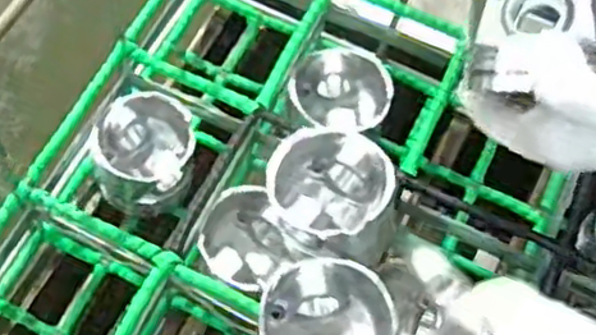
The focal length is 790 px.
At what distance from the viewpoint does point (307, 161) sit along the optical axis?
631 millimetres

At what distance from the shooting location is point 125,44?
675mm

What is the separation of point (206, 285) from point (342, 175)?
5.24 inches

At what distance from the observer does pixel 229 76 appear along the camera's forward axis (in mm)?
798

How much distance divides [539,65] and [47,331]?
1.433 feet

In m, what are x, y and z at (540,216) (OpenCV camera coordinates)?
(0.212, 0.044, 0.754)

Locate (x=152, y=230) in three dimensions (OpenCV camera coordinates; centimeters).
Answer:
(-13.3, 5.8, 71.5)

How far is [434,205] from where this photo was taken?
76.1cm

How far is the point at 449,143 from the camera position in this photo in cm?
79.6

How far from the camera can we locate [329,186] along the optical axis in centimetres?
62.5

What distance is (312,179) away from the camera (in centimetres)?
62.6

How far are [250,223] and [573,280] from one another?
0.893 ft

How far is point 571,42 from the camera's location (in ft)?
1.700

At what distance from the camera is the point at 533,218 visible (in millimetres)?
755

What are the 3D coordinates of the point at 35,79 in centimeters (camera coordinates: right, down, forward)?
(-53.1, -17.8, 154.5)
